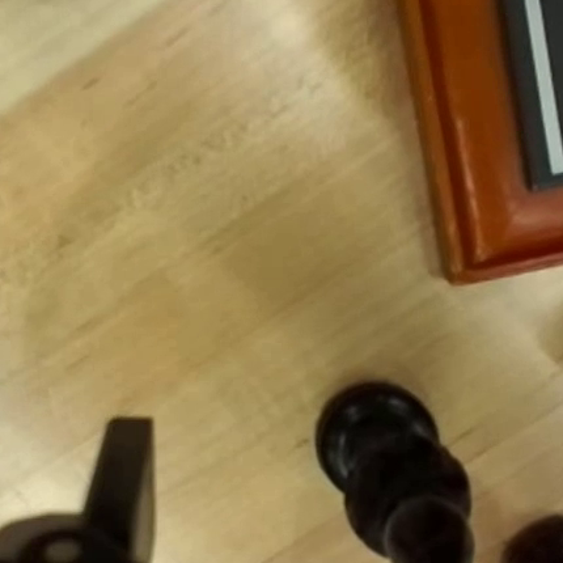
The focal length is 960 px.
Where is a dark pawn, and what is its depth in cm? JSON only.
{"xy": [382, 457], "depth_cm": 19.8}
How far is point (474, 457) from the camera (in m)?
0.250
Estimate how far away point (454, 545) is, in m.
0.169
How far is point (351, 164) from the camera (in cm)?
23.7
